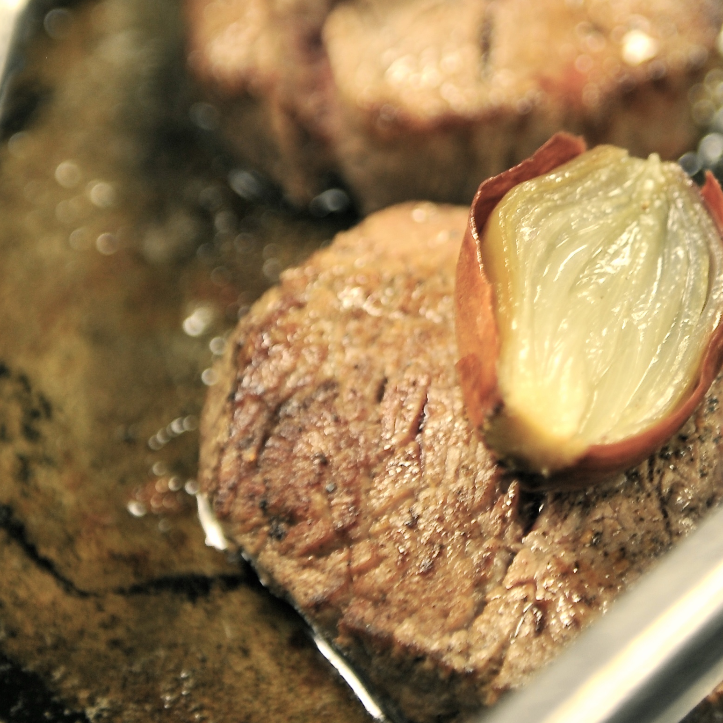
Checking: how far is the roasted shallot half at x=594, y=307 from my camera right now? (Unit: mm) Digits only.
244
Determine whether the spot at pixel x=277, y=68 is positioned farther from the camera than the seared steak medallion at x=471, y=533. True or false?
True
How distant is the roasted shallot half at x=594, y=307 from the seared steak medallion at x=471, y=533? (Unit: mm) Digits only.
34
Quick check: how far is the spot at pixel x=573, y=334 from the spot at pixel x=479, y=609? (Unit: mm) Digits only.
37
